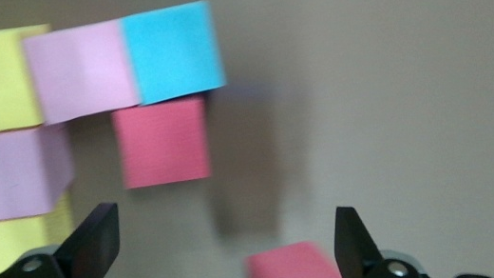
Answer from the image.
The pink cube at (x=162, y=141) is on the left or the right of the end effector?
left
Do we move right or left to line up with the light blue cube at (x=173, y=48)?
left
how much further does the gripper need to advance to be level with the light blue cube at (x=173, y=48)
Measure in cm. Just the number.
9.3
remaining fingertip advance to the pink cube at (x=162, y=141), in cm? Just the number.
10.0
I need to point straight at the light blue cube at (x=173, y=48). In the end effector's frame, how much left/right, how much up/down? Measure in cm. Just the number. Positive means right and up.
[-4.3, 8.0]
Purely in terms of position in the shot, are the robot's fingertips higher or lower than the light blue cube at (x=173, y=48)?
lower
